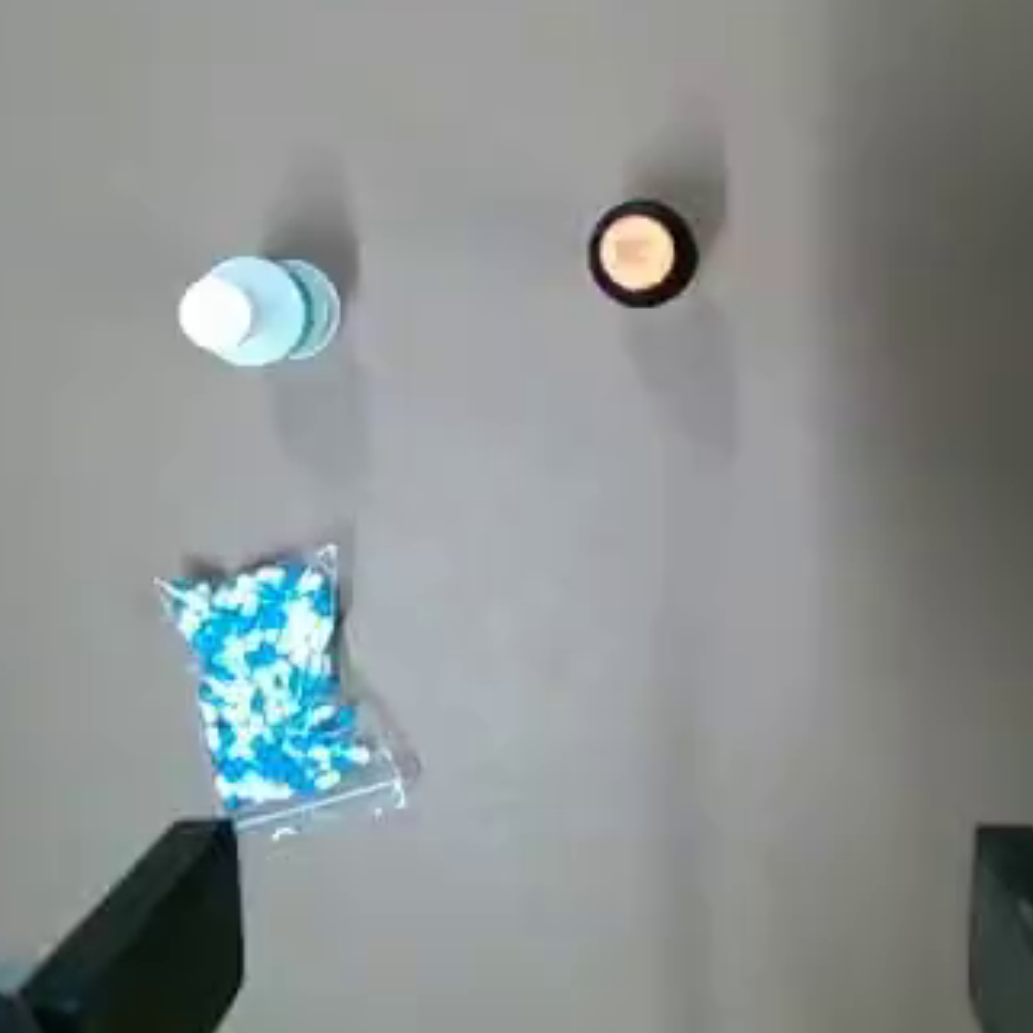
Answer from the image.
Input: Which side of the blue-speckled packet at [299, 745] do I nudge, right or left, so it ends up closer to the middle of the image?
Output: Left
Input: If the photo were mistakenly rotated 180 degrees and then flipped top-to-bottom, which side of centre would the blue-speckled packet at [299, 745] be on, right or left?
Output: Right
